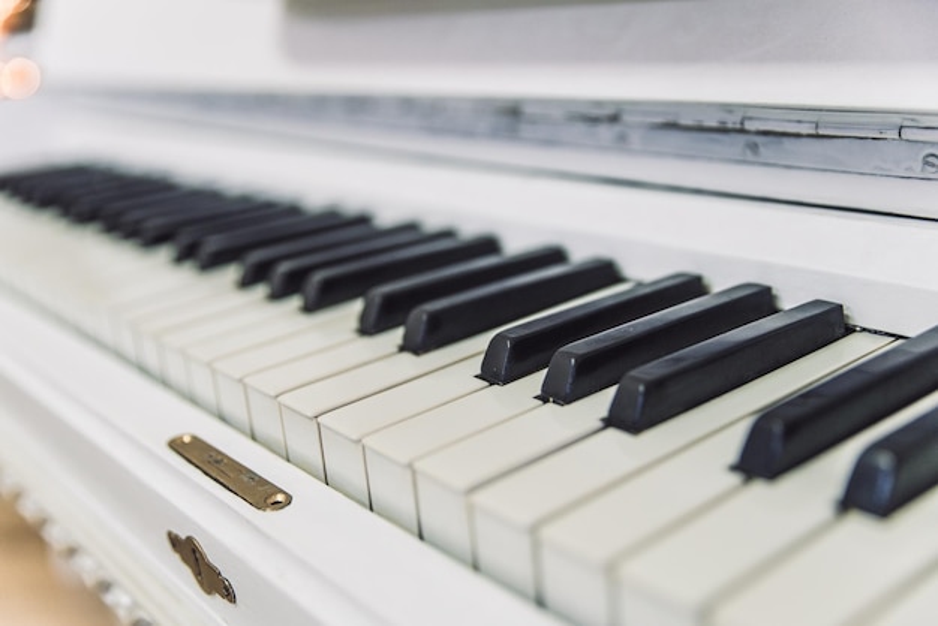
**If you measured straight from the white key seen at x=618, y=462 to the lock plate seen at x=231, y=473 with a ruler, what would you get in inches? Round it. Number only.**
5

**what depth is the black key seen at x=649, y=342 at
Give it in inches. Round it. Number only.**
17

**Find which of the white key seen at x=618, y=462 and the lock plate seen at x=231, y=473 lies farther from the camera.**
lock plate

